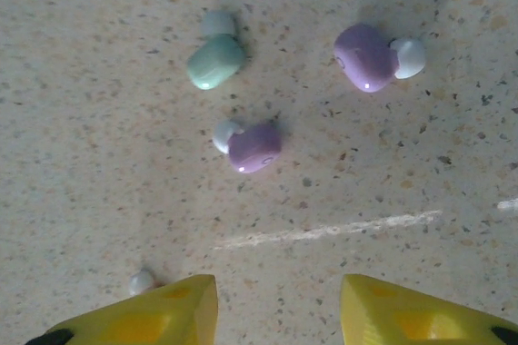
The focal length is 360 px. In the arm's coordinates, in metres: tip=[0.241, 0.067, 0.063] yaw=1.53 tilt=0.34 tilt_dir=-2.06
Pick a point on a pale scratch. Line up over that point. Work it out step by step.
Pale scratch: at (327, 231)
Where the gripper would land: (318, 208)
Error right in the picture ~ 0.003 m
Error up in the picture ~ -0.011 m
Picture right, in the arm's axes = (cos(yaw), sin(yaw)) = (cos(1.53), sin(1.53)) = (0.041, 0.999)
Picture up, in the arm's axes = (-sin(yaw), cos(yaw)) = (-0.999, 0.041)
Move = error right * picture right + error up * picture up = 0.003 * (0.041, 0.999) + (-0.011) * (-0.999, 0.041) = (0.011, 0.003) m
Goal = tip + move = (0.241, 0.067) + (0.011, 0.003) = (0.252, 0.070) m
Distance to move = sqrt(0.011**2 + 0.003**2) = 0.011 m
Lined up already (within 0.02 m)? 0.011 < 0.02, so yes
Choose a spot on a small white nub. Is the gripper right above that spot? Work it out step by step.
Small white nub: at (142, 281)
Where the gripper would land: (318, 208)
Error right in the picture ~ -0.090 m
Error up in the picture ~ -0.053 m
Picture right, in the arm's axes = (cos(yaw), sin(yaw)) = (cos(1.53), sin(1.53)) = (0.041, 0.999)
Picture up, in the arm's axes = (-sin(yaw), cos(yaw)) = (-0.999, 0.041)
Move = error right * picture right + error up * picture up = -0.090 * (0.041, 0.999) + (-0.053) * (-0.999, 0.041) = (0.049, -0.092) m
Goal = tip + move = (0.241, 0.067) + (0.049, -0.092) = (0.290, -0.025) m
Distance to move = sqrt(0.049**2 + (-0.092)**2) = 0.104 m
Lined up (within 0.02 m)? 0.104 >= 0.02, so no
